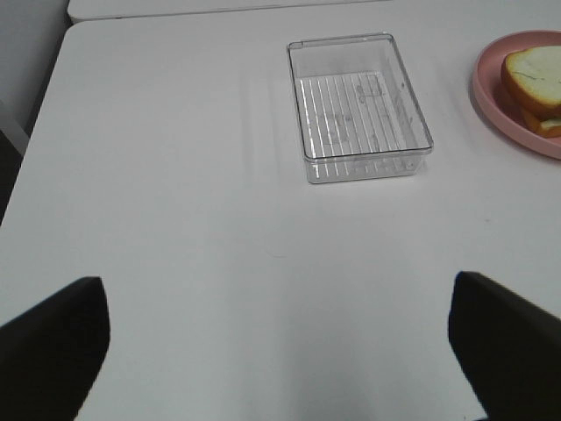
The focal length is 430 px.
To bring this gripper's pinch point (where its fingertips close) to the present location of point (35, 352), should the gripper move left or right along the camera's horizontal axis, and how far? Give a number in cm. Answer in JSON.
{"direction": "left", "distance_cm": 4.9}

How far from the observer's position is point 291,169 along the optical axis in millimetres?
485

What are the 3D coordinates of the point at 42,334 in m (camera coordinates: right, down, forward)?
(-0.048, 0.029, 0.090)

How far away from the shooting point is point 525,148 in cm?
49.3

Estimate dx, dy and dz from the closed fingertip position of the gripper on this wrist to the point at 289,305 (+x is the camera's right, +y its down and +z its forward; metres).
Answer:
(0.010, 0.073, 0.275)

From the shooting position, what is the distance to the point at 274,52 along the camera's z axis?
23.57 inches

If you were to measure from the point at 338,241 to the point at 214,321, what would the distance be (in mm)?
142

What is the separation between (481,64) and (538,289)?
28.7cm

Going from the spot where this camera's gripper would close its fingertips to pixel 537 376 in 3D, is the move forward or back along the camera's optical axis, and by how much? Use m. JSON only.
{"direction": "back", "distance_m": 0.035}

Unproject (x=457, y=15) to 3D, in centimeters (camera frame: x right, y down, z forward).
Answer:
(25.7, -25.4, 63.0)

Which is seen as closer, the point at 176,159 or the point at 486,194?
the point at 486,194

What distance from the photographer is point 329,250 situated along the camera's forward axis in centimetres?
42.7

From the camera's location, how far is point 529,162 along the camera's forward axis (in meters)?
0.48

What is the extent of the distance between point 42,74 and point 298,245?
448 mm

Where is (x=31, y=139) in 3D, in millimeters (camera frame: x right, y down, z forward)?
(-294, -62, 520)

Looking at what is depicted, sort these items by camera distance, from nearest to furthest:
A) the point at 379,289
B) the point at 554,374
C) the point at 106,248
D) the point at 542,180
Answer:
the point at 554,374
the point at 379,289
the point at 106,248
the point at 542,180

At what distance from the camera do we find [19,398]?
0.268 ft

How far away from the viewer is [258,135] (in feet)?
1.69

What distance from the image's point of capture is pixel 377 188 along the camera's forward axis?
469mm

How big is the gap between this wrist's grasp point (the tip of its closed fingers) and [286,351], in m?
0.27

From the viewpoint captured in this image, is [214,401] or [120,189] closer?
[214,401]

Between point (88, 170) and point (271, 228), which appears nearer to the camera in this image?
point (271, 228)

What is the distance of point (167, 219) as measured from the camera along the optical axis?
452 mm

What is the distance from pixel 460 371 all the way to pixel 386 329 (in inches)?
2.58

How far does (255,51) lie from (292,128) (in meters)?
0.15

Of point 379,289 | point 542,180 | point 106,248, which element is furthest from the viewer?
point 542,180

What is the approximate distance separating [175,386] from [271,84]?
37.1 cm
